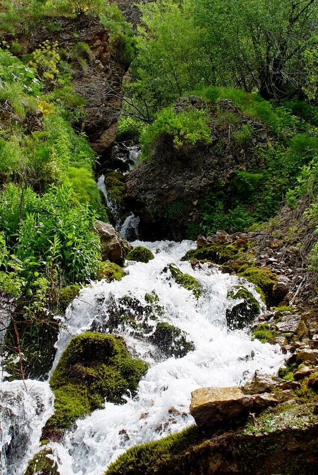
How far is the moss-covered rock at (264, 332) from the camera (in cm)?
459.0
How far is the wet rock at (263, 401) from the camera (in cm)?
261.9
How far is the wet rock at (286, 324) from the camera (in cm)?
455.9
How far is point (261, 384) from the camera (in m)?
2.961
